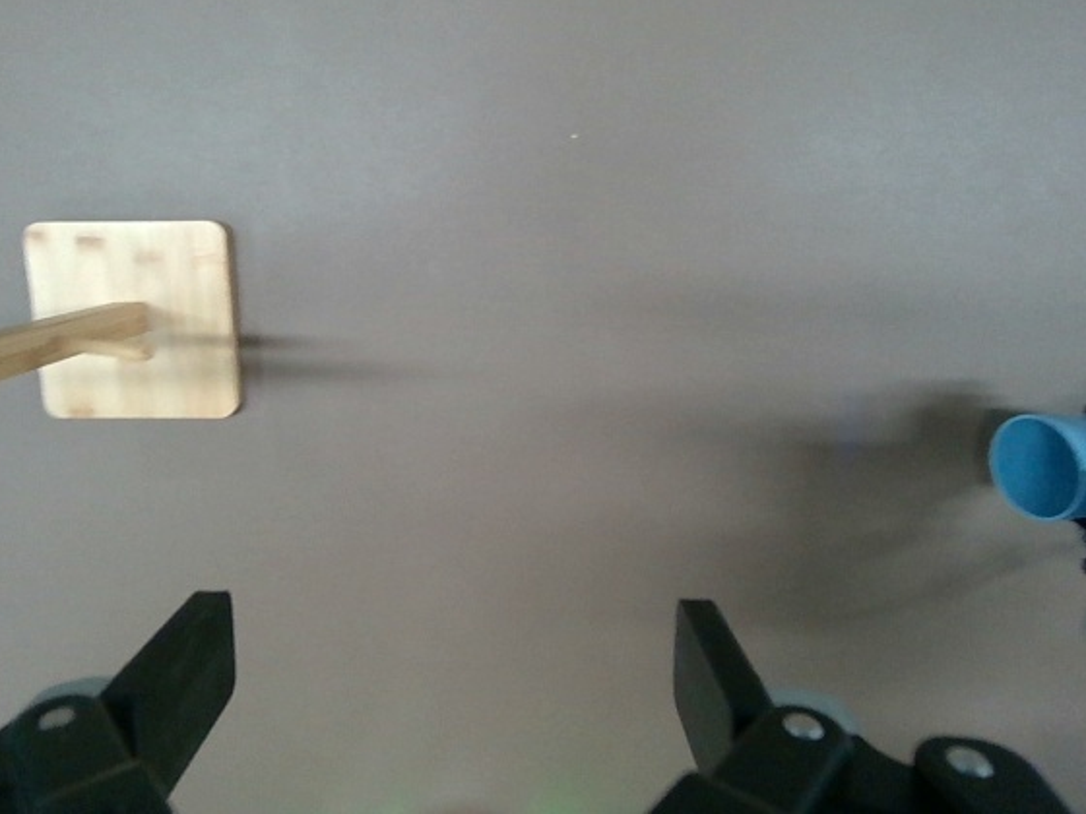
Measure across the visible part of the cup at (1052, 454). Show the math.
Actual size ~ 7.5 cm
Opposite edges: (1052, 415), (1052, 520)
Apparent size = 520 - 415 = 105 px
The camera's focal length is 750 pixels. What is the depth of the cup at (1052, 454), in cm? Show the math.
Depth = focal length * actual size / apparent size = 750 * 7.5 / 105 = 53.6 cm
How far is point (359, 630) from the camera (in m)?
0.663
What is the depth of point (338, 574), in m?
0.653
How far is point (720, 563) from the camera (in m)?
0.649
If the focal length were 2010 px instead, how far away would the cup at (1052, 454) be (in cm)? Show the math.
Depth = focal length * actual size / apparent size = 2010 * 7.5 / 105 = 143.6 cm
